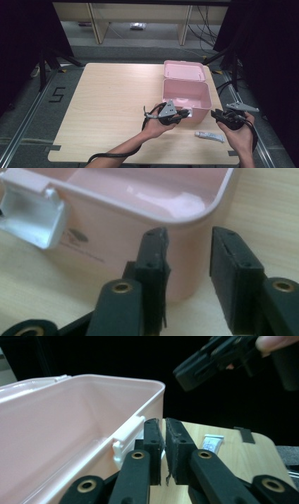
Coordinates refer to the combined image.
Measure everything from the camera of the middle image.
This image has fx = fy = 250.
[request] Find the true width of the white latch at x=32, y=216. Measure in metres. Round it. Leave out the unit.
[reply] 0.05
